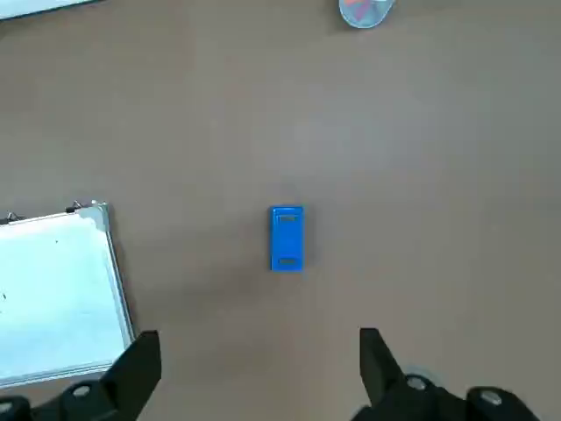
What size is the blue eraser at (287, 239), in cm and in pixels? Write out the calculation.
Actual size: about 11.0 cm
Endpoints: (287, 205), (287, 271)
Size in the image = 271 - 205 = 66 px
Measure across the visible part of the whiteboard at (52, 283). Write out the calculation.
Actual size: about 28.9 cm
Endpoints: (42, 218), (68, 374)
Size in the image = sqrt((68 - 42)^2 + (374 - 218)^2) = 158 px
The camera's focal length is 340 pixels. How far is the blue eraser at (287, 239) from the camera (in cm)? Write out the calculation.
Distance from the camera = focal length * actual size / size in the image = 340 * 11.0 / 66 = 56.7 cm
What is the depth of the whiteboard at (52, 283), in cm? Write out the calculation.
Distance from the camera = focal length * actual size / size in the image = 340 * 28.9 / 158 = 62.2 cm
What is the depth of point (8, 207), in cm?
59.5
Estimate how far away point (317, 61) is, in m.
0.561
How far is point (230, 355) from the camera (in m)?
0.616
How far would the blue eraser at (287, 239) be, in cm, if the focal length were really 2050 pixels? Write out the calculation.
Distance from the camera = focal length * actual size / size in the image = 2050 * 11.0 / 66 = 341.7 cm
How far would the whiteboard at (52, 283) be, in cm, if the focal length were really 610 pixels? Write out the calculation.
Distance from the camera = focal length * actual size / size in the image = 610 * 28.9 / 158 = 111.6 cm
